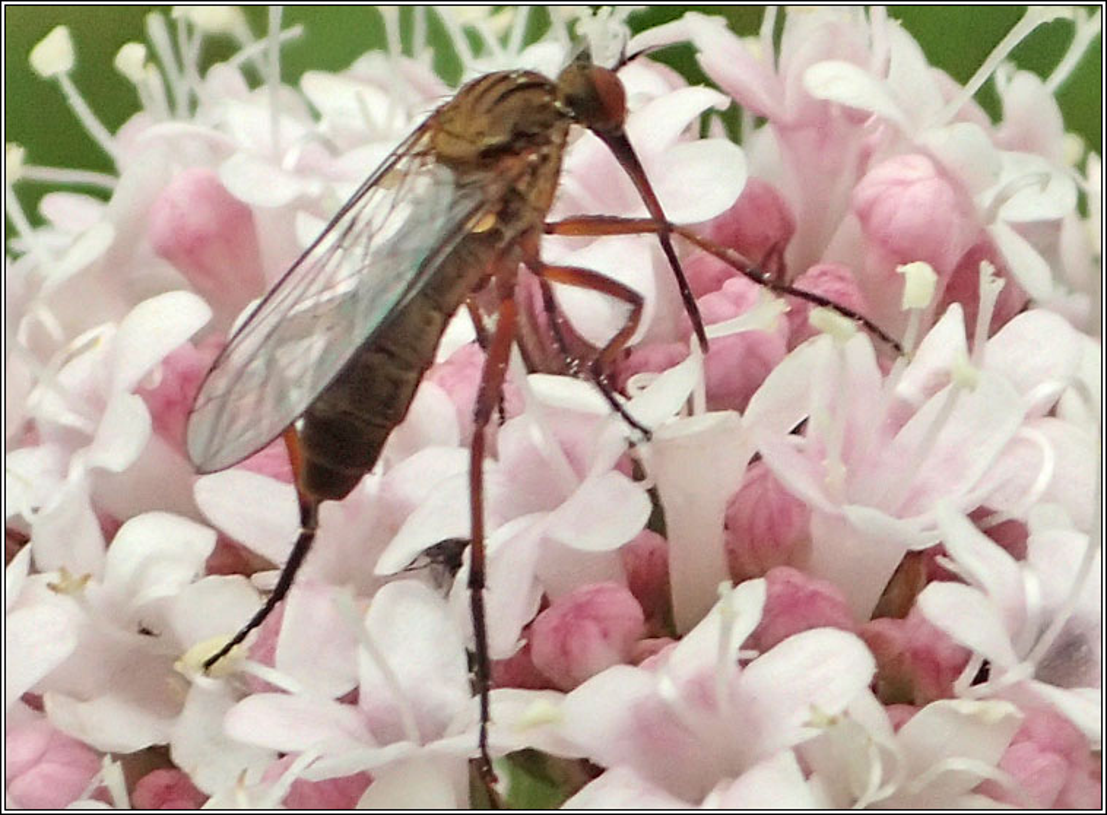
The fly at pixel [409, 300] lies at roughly 4.2 centimeters from the camera.
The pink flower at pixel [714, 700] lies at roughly 4.0 centimeters from the camera.
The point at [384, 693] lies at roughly 4.1 centimeters from the camera.
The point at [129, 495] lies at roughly 4.7 centimeters from the camera.
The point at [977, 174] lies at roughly 4.8 centimeters from the camera.
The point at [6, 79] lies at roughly 6.0 centimeters from the camera.
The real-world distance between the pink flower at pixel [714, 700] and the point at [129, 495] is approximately 1.3 centimeters.
